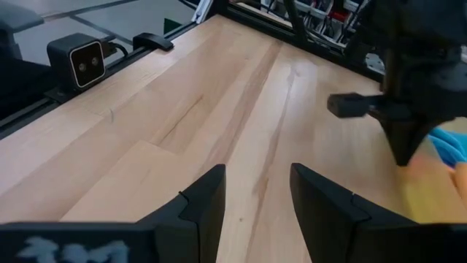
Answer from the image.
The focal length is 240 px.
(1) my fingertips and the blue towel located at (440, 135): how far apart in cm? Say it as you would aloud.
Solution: forty-four centimetres
